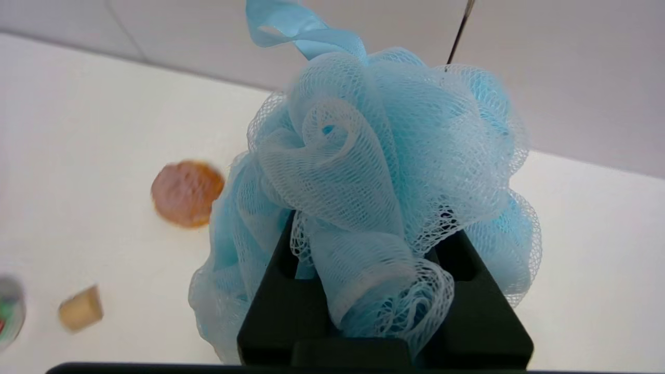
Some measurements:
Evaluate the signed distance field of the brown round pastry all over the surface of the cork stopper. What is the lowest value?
approximately 10.6 centimeters
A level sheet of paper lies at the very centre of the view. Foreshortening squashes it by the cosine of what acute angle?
approximately 24 deg
